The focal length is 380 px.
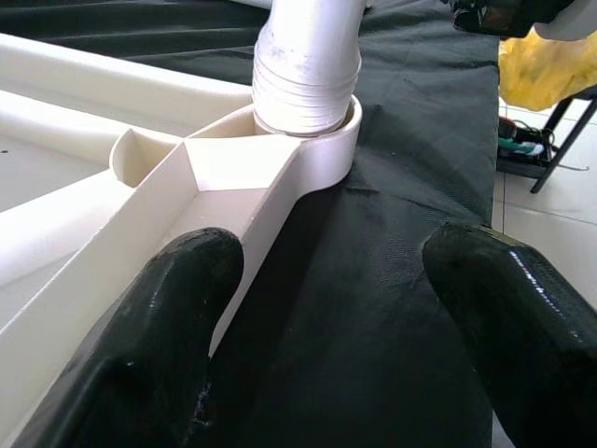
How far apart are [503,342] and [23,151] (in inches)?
10.93

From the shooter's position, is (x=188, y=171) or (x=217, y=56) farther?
(x=217, y=56)

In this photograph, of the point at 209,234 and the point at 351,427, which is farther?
the point at 351,427

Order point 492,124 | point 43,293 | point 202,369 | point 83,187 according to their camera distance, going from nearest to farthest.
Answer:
point 202,369 → point 43,293 → point 83,187 → point 492,124

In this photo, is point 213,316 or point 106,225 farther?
point 106,225

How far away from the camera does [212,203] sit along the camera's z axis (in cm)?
20.6

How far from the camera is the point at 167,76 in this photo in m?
0.241

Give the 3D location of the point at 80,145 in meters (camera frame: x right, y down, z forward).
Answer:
(-0.133, -0.047, 0.224)

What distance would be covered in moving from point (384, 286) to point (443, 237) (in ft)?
0.318

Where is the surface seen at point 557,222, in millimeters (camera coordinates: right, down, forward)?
(624, -1, 910)

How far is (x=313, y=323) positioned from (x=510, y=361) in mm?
114

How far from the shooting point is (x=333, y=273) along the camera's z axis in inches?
7.59

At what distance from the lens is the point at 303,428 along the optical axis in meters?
0.146

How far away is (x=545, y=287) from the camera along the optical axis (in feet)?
0.212

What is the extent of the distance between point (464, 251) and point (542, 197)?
1047 millimetres

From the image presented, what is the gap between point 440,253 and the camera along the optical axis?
3.67 inches

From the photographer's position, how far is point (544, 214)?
92.6 centimetres

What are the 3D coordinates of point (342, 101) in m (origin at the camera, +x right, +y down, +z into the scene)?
(0.022, -0.065, 0.199)

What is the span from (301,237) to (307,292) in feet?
0.114

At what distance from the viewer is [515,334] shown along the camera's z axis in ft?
0.216

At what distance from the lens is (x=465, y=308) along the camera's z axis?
0.269 ft

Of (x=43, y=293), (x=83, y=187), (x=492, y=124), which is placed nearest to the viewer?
(x=43, y=293)

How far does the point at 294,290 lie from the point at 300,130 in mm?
84
